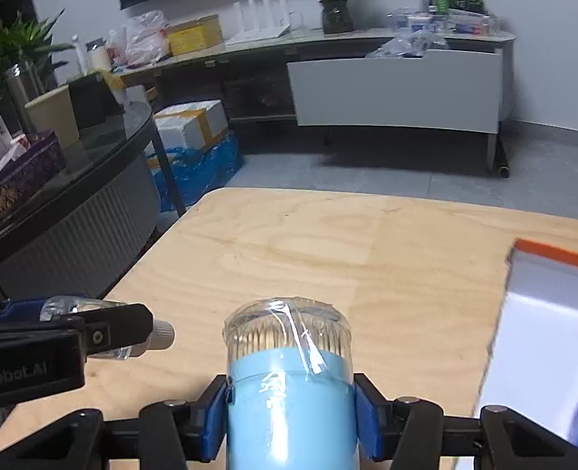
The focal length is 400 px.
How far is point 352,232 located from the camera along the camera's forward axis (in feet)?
1.241

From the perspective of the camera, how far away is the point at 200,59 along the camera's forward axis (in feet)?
4.338

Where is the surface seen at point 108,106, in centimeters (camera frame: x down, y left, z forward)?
(-27.4, 36.7, 74.8)

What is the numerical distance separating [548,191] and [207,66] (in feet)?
3.939

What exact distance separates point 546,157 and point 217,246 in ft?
4.471

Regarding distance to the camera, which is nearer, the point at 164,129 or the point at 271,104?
the point at 164,129

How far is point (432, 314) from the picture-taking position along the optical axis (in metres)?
0.278

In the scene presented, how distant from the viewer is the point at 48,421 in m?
0.246

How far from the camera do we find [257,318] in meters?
0.122

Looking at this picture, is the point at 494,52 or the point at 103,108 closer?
the point at 103,108

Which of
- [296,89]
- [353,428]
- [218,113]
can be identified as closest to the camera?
[353,428]

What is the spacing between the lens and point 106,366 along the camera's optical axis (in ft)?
0.941

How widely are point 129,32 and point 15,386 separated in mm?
1649

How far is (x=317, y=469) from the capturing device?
0.092m

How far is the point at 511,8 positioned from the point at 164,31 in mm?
1326

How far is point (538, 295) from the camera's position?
25.9 centimetres

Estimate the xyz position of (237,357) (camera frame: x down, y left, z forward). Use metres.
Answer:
(0.037, 0.016, 0.118)

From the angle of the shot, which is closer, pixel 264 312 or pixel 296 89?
pixel 264 312

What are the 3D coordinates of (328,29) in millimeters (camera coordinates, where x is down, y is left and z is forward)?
(-700, -132, 1239)

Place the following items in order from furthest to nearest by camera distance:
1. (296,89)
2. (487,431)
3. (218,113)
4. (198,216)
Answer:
(218,113) → (296,89) → (198,216) → (487,431)

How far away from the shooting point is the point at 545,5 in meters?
1.058

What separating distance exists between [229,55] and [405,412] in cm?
139.6

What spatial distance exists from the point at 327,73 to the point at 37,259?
2.969 feet
